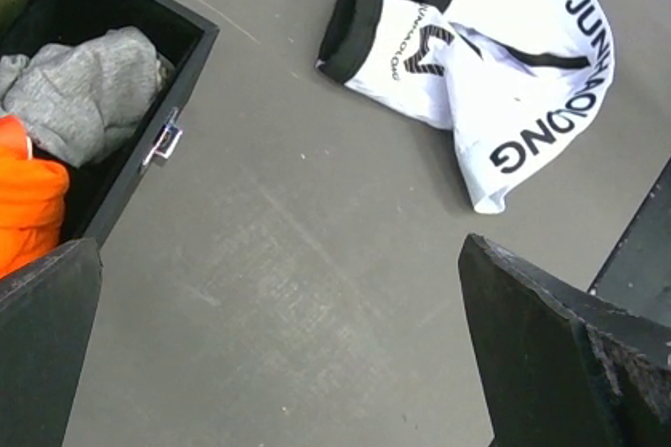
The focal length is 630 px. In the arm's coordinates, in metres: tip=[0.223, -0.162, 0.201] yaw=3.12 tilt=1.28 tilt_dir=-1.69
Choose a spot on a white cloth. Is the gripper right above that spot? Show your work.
White cloth: pixel (508, 68)
Spot straight below the gripper: (173, 348)
Offset right in the image ≈ 0.215 m
Offset up in the image ≈ 0.193 m
Image right, in the arm's axes = (cos(yaw), sin(yaw)) = (cos(3.12), sin(3.12)) = (-1.000, 0.022)
Image up, in the arm's axes = (-sin(yaw), cos(yaw)) = (-0.022, -1.000)
Move = offset right × image right + offset up × image up = 0.215 × (-1.000, 0.022) + 0.193 × (-0.022, -1.000) = (-0.219, -0.188) m
New position = tip + move = (0.223, -0.162) + (-0.219, -0.188) = (0.004, -0.350) m
Length of the move = √((-0.219)² + (-0.188)²) = 0.289 m
Lined up (within 0.02 m)? 0.289 ≥ 0.02, so no
